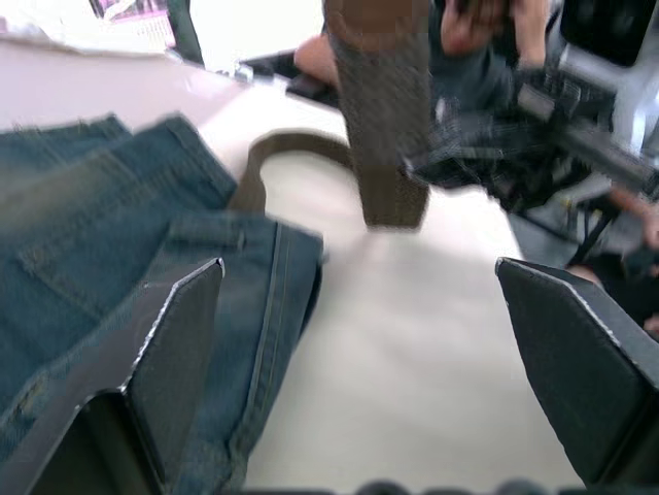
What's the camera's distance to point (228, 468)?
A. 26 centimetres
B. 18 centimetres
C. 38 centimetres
B
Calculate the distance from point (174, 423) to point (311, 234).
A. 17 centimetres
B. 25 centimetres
B
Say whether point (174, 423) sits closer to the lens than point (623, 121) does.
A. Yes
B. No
A
